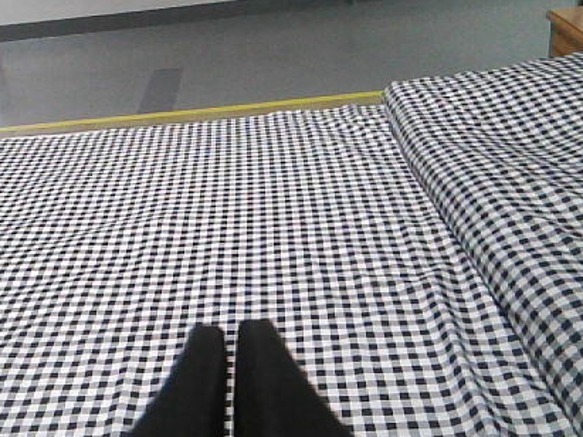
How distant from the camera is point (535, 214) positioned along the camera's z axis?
90.6cm

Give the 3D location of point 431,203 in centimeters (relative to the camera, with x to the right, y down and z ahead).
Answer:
(21.2, -2.3, 109.5)

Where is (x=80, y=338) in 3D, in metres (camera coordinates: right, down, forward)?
(-0.266, 0.152, 0.873)

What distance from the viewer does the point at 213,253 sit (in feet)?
3.379

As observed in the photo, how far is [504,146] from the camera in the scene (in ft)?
3.735

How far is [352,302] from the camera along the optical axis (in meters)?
0.895

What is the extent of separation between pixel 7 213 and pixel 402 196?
67.7cm

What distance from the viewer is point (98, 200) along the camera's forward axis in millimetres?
1214

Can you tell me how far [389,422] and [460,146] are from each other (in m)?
0.557

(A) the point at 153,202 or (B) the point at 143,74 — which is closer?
(A) the point at 153,202

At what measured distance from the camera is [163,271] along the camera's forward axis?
99.7 cm

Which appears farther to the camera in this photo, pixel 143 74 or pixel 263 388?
pixel 143 74

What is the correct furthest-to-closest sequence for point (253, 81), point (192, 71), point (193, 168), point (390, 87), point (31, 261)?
point (192, 71), point (253, 81), point (390, 87), point (193, 168), point (31, 261)

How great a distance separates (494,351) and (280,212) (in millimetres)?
428

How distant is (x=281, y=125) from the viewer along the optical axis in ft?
4.760

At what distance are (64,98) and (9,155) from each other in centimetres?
204.5

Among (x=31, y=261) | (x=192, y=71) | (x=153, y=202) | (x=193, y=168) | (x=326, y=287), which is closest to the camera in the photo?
(x=326, y=287)

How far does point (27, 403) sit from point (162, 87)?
9.017ft

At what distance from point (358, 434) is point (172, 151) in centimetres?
82.0

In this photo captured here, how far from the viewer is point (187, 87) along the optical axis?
332.9cm

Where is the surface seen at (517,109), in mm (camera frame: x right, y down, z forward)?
(383, -186, 1242)

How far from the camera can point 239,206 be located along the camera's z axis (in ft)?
3.780
